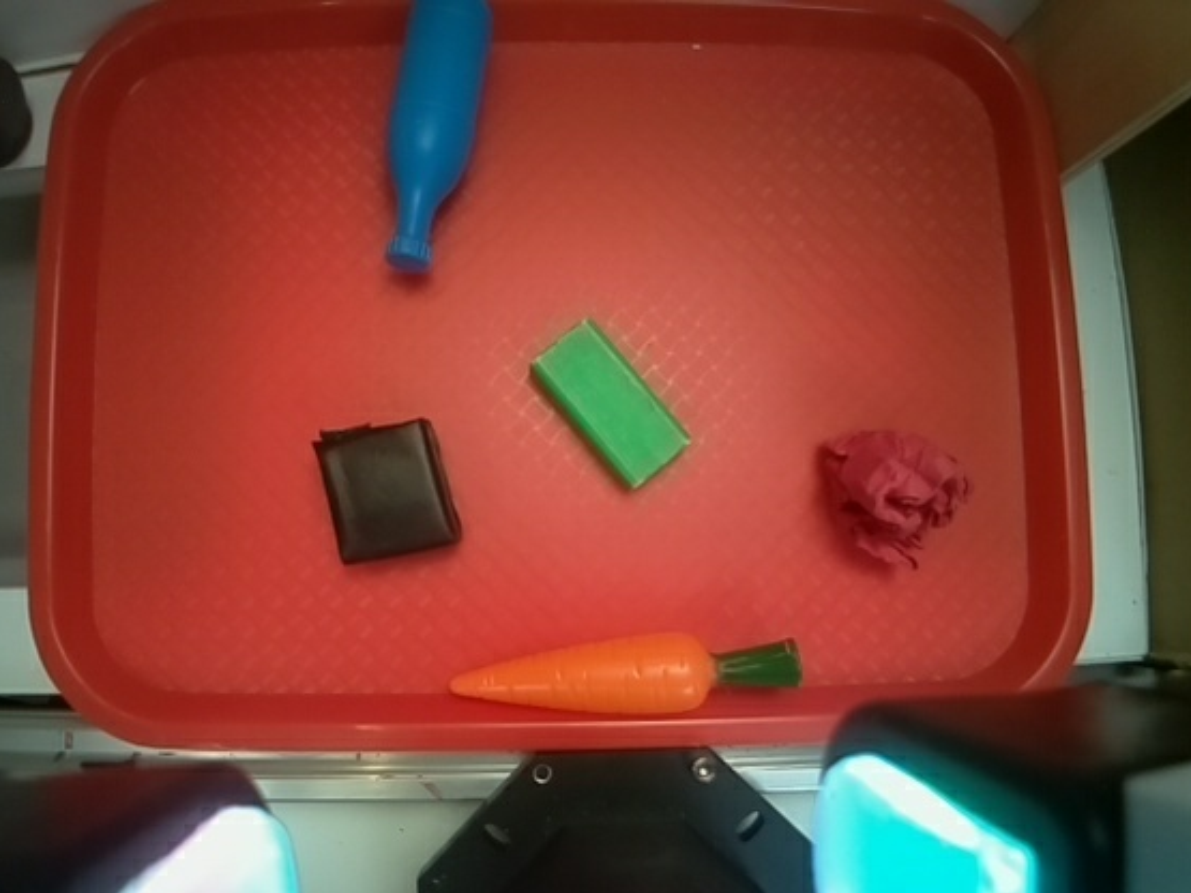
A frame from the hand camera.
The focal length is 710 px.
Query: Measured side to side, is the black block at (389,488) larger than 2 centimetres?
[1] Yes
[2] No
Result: [1]
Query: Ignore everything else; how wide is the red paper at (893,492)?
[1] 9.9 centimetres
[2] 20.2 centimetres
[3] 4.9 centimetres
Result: [3]
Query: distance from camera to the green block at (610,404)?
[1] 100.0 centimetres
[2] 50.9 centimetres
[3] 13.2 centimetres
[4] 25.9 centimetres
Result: [4]
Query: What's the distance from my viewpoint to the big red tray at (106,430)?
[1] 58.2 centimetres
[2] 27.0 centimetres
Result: [2]
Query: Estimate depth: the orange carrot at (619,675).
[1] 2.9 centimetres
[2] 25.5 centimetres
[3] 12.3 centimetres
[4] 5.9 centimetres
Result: [2]
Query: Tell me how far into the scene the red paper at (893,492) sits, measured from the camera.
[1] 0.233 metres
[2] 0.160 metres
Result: [1]
